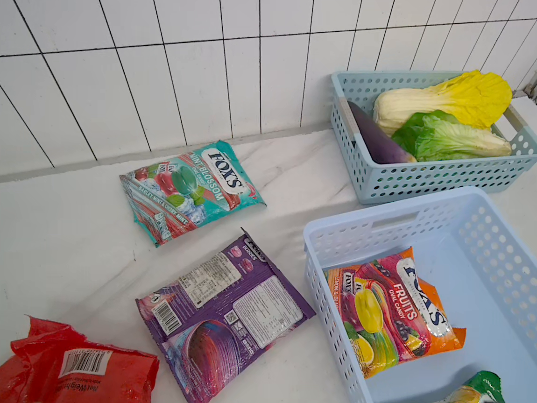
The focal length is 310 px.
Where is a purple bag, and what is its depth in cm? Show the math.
Position in the image: (215, 319)
Edge pixels: (182, 276), (253, 360)
Span in pixels = sqrt((253 - 182)^2 + (360 - 276)^2) = 110 px
Actual span: about 11.9 cm
Depth = focal length * actual span / span in pixels = 310 * 11.9 / 110 = 33.5 cm
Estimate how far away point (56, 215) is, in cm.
40.2
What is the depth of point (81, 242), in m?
0.388
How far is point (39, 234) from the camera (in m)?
0.386
